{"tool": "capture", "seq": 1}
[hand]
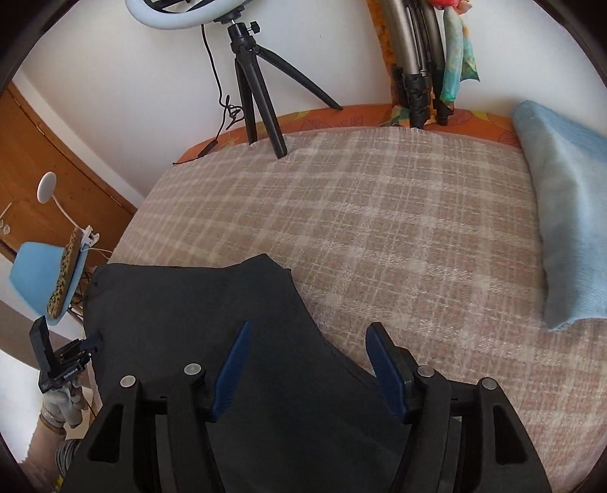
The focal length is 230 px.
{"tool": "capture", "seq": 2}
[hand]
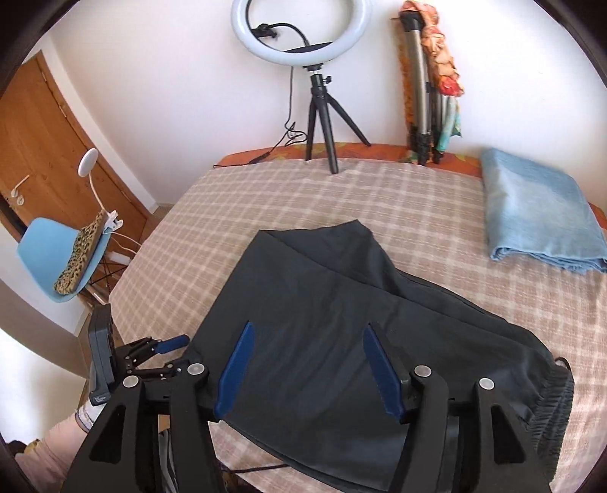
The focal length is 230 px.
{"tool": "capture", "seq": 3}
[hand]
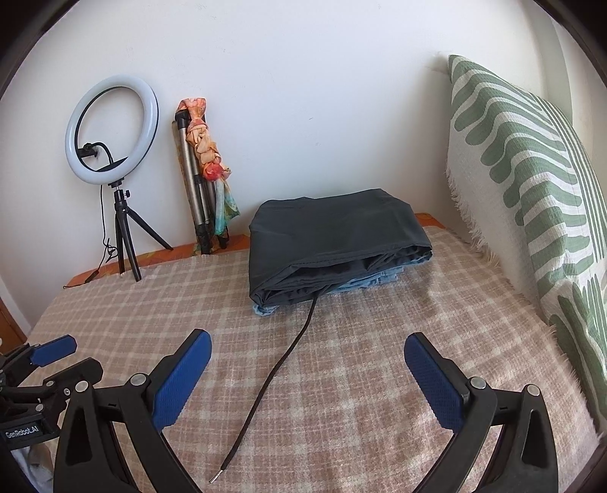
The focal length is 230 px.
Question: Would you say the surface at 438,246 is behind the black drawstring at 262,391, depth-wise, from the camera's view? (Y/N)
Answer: Y

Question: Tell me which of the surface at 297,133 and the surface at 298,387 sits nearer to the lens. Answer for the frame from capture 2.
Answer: the surface at 298,387

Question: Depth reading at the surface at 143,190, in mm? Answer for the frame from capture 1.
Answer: approx. 1270 mm

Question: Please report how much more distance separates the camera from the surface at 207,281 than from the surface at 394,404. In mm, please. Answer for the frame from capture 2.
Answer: approx. 309 mm

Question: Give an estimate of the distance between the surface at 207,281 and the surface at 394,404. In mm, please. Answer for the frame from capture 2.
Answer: approx. 368 mm

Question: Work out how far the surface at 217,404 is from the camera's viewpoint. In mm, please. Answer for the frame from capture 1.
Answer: approx. 62 mm

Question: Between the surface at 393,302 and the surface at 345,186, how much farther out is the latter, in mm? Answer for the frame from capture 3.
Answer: approx. 188 mm

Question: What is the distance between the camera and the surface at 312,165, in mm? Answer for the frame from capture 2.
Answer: approx. 479 mm

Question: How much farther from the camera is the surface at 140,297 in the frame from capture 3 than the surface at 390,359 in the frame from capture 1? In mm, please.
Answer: 282 mm

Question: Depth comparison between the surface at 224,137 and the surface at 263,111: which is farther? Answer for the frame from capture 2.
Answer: the surface at 224,137

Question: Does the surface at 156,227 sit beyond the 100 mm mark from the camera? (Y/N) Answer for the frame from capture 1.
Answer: Y

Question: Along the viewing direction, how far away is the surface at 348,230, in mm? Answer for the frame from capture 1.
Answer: approx. 185 mm

